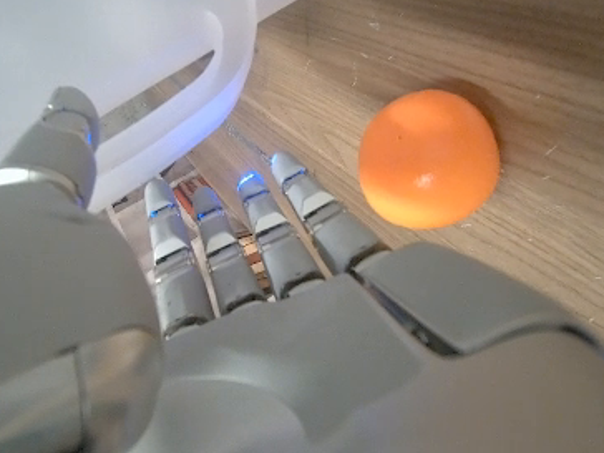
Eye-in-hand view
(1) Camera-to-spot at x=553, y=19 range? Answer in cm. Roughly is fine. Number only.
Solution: 19
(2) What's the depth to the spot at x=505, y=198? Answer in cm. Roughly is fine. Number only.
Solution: 26
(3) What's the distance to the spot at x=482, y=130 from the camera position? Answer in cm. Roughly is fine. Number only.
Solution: 22
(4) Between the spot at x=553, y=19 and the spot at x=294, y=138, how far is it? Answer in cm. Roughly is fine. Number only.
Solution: 27
